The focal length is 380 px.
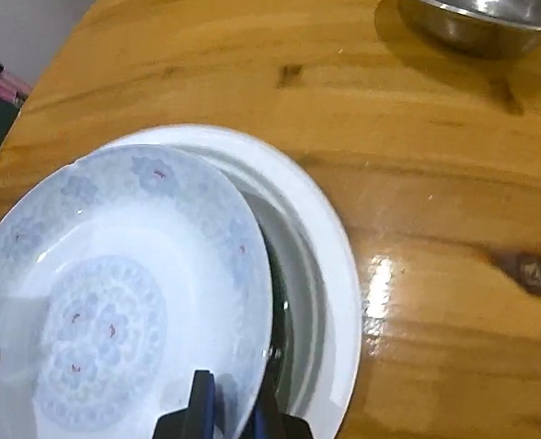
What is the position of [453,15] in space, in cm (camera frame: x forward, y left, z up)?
(17.4, -10.4, 11.8)

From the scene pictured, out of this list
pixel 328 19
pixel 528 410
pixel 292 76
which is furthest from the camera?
pixel 328 19

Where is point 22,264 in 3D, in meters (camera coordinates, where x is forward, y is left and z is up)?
(0.168, 0.129, -0.019)

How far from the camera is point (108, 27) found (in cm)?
34.3

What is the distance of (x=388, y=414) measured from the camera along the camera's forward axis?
13.0 centimetres

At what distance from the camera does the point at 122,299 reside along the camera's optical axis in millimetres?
149

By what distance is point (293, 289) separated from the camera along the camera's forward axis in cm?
14.5

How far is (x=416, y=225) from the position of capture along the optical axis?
16.4cm

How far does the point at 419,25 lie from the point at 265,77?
0.12 metres

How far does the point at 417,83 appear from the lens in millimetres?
204

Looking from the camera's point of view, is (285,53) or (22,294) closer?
(22,294)

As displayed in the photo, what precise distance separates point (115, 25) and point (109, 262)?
30.3cm

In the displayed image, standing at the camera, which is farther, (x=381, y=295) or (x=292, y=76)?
(x=292, y=76)

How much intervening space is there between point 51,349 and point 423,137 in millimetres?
212

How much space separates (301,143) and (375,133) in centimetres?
4.0

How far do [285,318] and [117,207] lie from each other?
94mm

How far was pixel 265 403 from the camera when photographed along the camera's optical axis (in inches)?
3.66

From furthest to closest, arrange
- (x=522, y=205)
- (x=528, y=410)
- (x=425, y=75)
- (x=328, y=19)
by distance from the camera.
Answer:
1. (x=328, y=19)
2. (x=425, y=75)
3. (x=522, y=205)
4. (x=528, y=410)

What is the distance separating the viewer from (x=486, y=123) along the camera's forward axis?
0.18 metres

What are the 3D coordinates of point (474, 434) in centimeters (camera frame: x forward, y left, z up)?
(11.7, -8.4, -8.0)

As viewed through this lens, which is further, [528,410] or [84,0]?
[84,0]

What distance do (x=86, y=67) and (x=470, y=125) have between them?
321 millimetres

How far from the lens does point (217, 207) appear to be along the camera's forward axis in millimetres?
144
